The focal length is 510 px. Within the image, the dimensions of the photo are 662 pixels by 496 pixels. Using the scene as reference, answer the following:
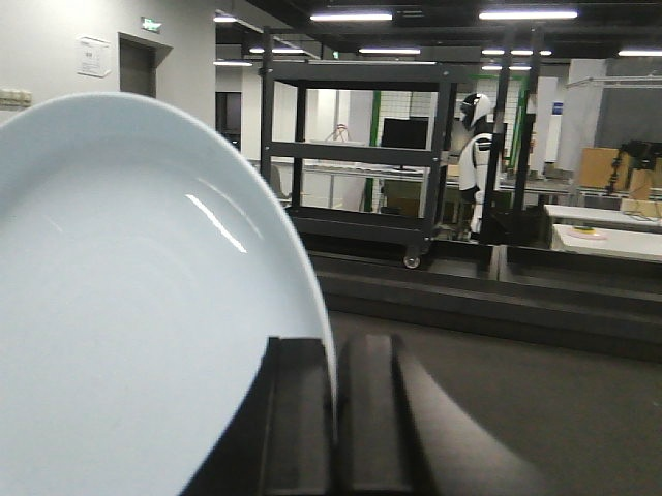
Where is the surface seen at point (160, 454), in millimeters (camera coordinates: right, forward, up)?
(-50, 152, -66)

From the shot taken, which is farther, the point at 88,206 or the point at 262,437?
the point at 88,206

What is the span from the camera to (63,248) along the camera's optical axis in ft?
0.554

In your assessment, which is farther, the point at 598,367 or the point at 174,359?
the point at 598,367

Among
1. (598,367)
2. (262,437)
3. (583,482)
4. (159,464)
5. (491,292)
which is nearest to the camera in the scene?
(262,437)

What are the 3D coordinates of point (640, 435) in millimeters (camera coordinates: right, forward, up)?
(442, 733, -292)

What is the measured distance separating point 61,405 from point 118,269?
0.149 ft

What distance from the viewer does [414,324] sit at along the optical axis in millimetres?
1126

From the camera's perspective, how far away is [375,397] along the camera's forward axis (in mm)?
91

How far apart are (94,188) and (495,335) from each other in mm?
1029

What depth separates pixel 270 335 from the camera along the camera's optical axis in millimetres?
149

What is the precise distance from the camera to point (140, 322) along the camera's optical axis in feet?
0.523

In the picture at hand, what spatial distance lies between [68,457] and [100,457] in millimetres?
11

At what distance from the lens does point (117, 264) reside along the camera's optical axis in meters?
0.164

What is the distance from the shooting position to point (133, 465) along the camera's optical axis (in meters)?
0.153

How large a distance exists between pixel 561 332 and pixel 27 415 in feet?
3.423

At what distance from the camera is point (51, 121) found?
0.545ft

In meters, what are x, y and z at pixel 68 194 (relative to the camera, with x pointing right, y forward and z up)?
(-0.086, 0.168, 0.012)

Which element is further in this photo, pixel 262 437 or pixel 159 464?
pixel 159 464

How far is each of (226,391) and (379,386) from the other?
0.074 m

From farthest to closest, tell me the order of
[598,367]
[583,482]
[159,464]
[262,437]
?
[598,367]
[583,482]
[159,464]
[262,437]

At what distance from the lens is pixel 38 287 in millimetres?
168

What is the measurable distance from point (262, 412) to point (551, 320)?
1.065m
